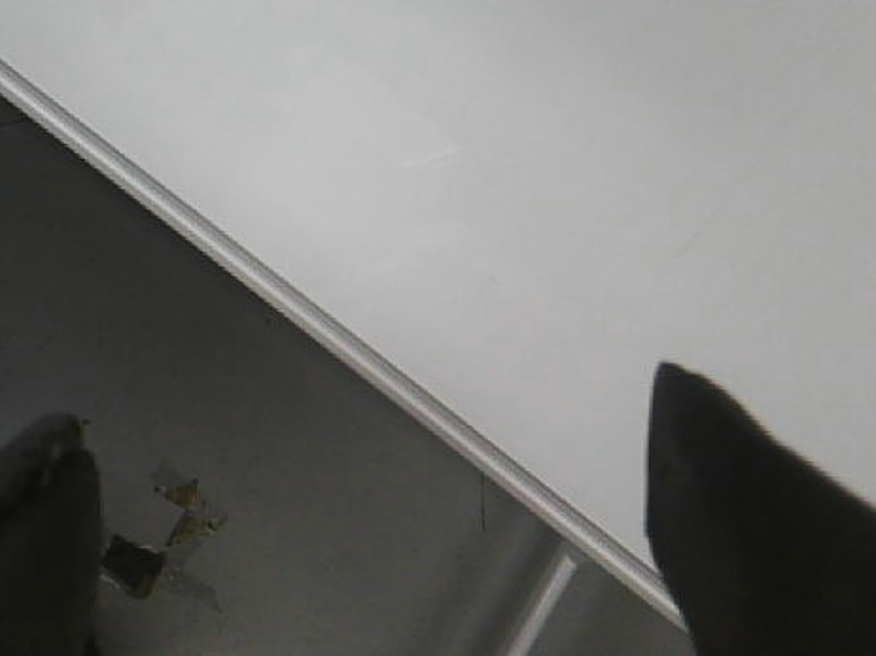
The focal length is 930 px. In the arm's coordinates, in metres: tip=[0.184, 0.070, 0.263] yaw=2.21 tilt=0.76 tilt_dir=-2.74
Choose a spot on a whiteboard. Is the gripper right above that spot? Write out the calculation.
Whiteboard: at (579, 125)
Spot straight below the gripper: (188, 580)
Offset right in the image ≈ 0.121 m
Offset up in the image ≈ 0.153 m
Image right, in the arm's axes = (cos(yaw), sin(yaw)) = (cos(2.21), sin(2.21)) = (-0.597, 0.803)
Image up, in the arm's axes = (-sin(yaw), cos(yaw)) = (-0.803, -0.597)
Move = offset right * image right + offset up * image up = 0.121 * (-0.597, 0.803) + 0.153 * (-0.803, -0.597) = (-0.195, 0.006) m
Target = tip + move = (0.184, 0.070) + (-0.195, 0.006) = (-0.011, 0.076) m
Length of the move = sqrt((-0.195)^2 + 0.006^2) = 0.195 m
Lined up (within 0.02 m)? 0.195 >= 0.02, so no
